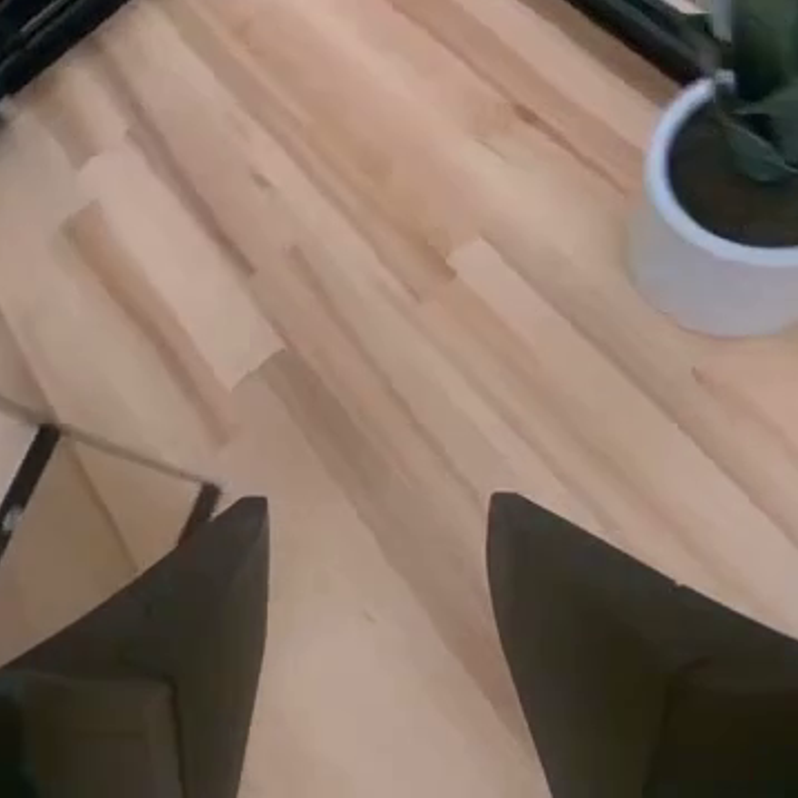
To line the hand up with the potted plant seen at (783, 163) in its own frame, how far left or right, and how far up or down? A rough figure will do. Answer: right 6 inches and up 2 inches
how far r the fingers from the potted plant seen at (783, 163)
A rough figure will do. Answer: 10 inches
